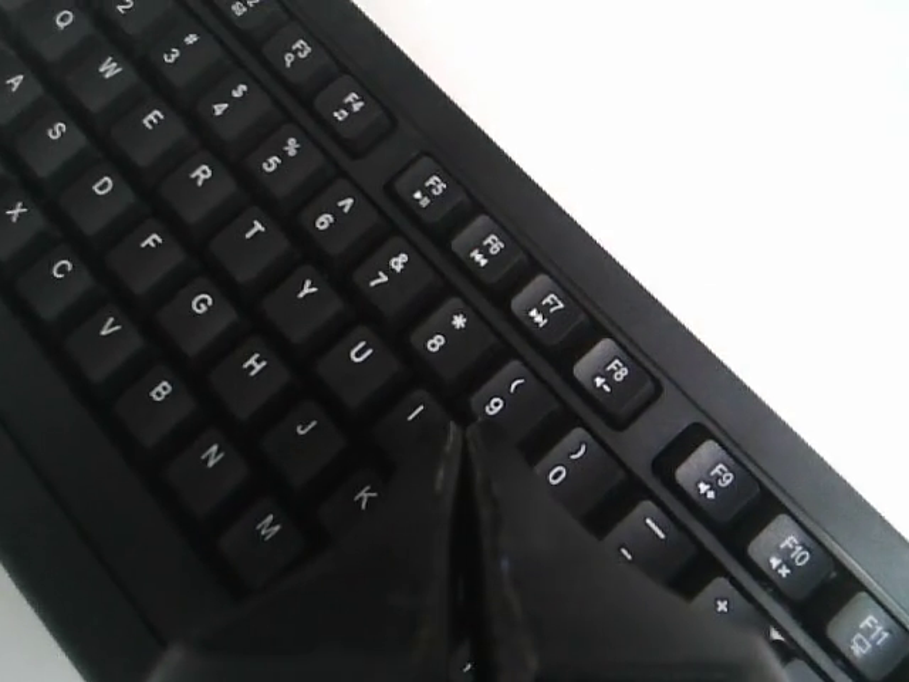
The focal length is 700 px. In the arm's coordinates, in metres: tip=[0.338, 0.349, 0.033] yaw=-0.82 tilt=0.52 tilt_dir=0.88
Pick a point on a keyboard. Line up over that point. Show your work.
Keyboard: at (276, 263)
Where the gripper would land: (466, 494)
Offset right in the picture: about -0.044 m
Offset up in the picture: about 0.049 m
Picture right, in the arm's axes = (cos(yaw), sin(yaw)) = (cos(-0.82), sin(-0.82)) = (0.682, -0.731)
Picture up, in the arm's axes = (-sin(yaw), cos(yaw)) = (0.731, 0.682)
Move = offset right * picture right + offset up * picture up = -0.044 * (0.682, -0.731) + 0.049 * (0.731, 0.682) = (0.006, 0.066) m
Target = tip + move = (0.338, 0.349) + (0.006, 0.066) = (0.344, 0.415) m
Distance to move = sqrt(0.006^2 + 0.066^2) = 0.066 m
Already lined up (within 0.02 m)? 0.066 >= 0.02, so no
